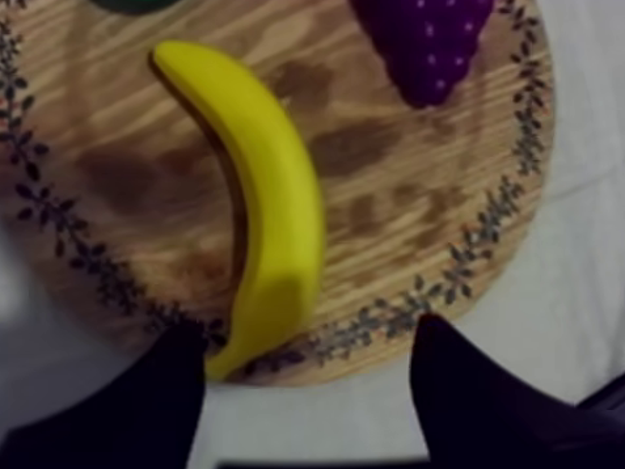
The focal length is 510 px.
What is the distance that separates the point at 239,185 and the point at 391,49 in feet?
0.355

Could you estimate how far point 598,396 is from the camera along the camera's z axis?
33.5 centimetres

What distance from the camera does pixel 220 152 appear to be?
251 mm

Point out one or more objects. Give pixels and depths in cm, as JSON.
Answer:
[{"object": "banana", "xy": [274, 201], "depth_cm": 22.1}, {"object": "round wooden board", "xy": [123, 187], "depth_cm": 23.4}]

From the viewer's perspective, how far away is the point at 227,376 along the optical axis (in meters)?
0.244

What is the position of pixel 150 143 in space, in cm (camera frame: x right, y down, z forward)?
(-8.0, -4.5, 23.9)

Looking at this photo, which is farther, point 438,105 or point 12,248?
point 438,105

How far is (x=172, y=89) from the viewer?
0.790 ft

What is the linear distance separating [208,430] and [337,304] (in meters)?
0.098

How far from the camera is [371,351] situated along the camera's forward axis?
0.869ft

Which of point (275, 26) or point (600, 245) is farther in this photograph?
point (600, 245)

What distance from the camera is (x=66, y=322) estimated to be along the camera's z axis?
234 mm

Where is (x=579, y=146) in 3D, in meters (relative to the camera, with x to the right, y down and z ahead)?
(0.184, -0.061, 0.310)

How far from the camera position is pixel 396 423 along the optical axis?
285 mm

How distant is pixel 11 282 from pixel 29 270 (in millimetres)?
12

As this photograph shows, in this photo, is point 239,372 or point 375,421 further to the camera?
point 375,421

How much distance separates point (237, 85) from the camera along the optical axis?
0.216 meters

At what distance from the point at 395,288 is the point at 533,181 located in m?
0.109
